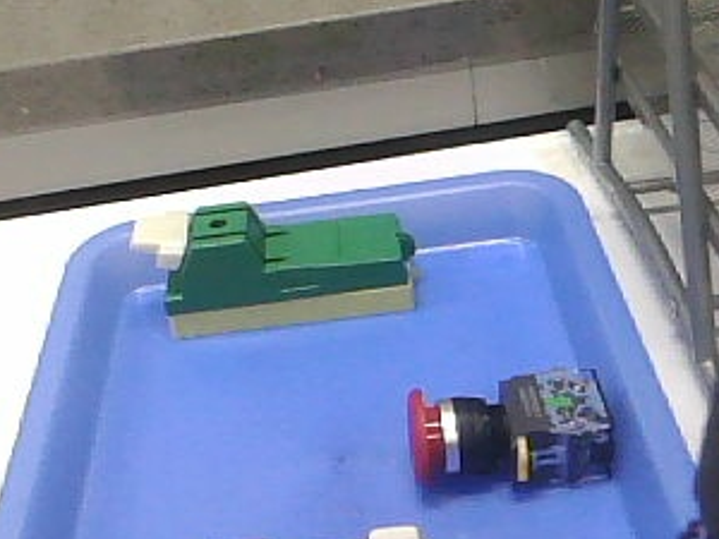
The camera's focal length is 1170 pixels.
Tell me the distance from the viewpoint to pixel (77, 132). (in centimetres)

66.7 cm

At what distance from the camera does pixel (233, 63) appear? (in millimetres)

649 mm

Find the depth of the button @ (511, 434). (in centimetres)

45.7 cm

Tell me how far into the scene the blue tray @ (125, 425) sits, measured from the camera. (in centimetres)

52.9 cm

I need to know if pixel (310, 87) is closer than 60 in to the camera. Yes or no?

yes

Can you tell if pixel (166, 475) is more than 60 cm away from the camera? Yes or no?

no

